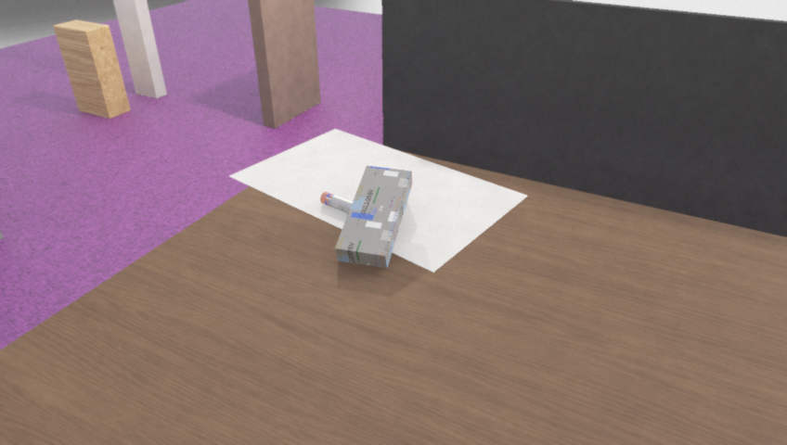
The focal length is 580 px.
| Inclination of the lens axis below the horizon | 32° |
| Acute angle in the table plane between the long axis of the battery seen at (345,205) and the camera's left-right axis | 34° |
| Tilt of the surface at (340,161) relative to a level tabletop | 0° |
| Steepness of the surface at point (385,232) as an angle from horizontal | 19° |
